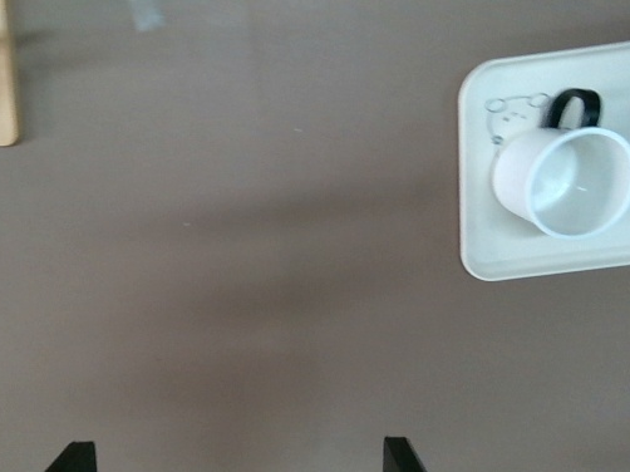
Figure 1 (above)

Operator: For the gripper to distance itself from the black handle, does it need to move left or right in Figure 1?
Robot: left
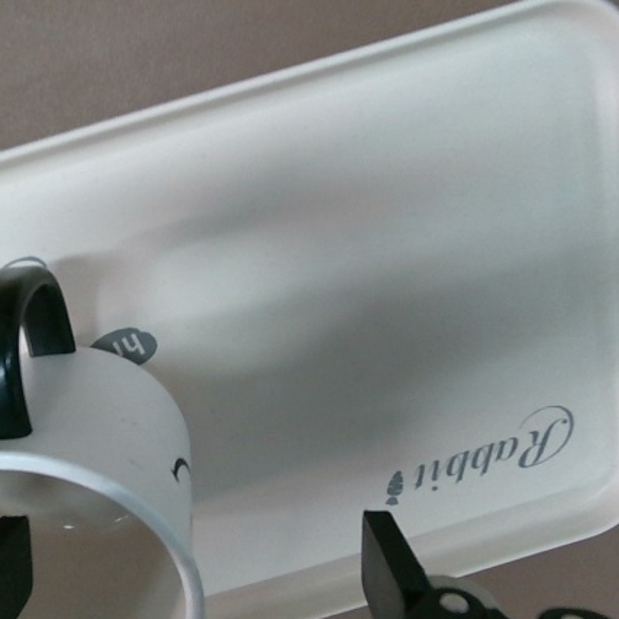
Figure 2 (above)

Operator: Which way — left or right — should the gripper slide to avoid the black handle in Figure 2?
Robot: right
